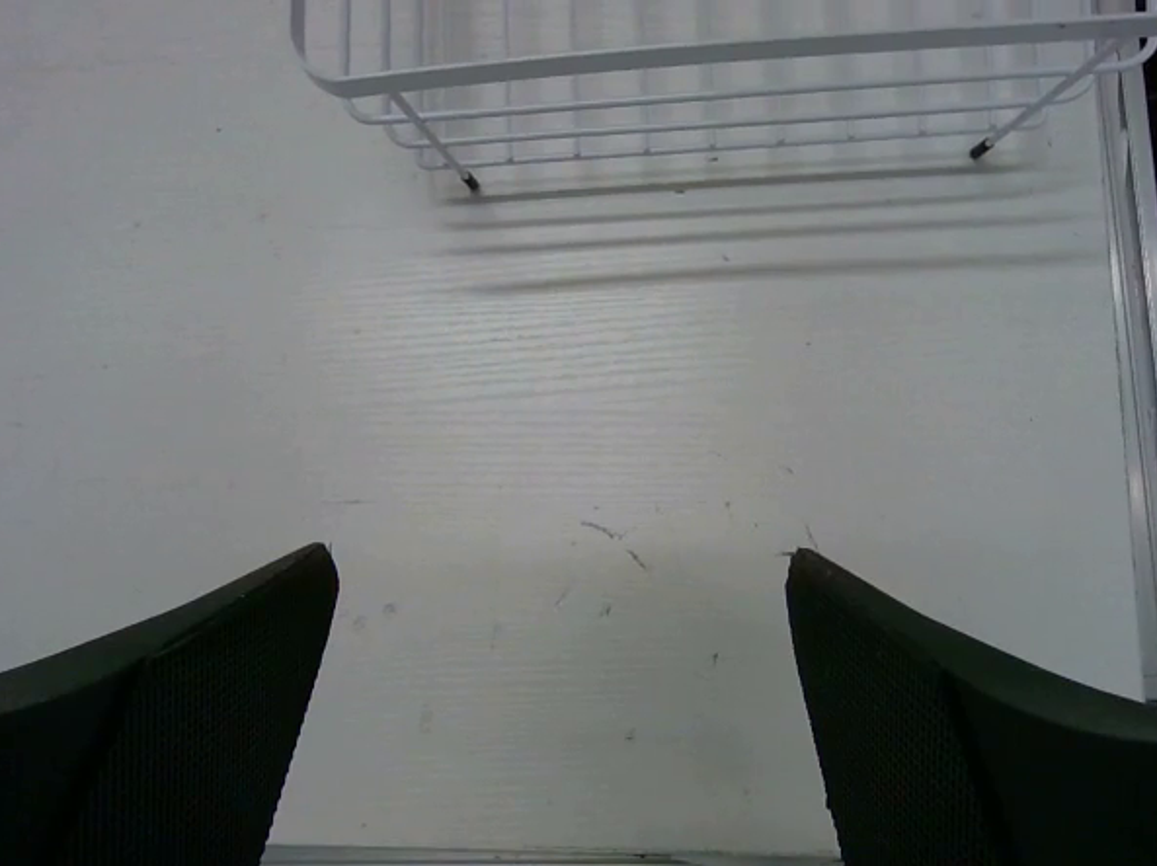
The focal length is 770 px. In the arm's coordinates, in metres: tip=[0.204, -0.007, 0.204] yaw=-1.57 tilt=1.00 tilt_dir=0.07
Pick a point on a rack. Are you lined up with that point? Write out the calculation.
Rack: pixel (711, 94)
Going straight down, the gripper lands at: (621, 563)
Gap right in the picture ≈ 0.040 m
Gap up in the picture ≈ 0.218 m
Picture right, in the arm's axes = (cos(yaw), sin(yaw)) = (cos(-1.57), sin(-1.57)) = (0.001, -1.000)
Picture up, in the arm's axes = (-sin(yaw), cos(yaw)) = (1.000, 0.001)
Move = gap right * picture right + gap up * picture up = 0.040 * (0.001, -1.000) + 0.218 * (1.000, 0.001) = (0.218, -0.040) m
Target = tip + move = (0.204, -0.007) + (0.218, -0.040) = (0.422, -0.047) m
Distance to move = sqrt(0.218^2 + (-0.040)^2) = 0.222 m
Lined up (within 0.02 m)? 0.222 >= 0.02, so no
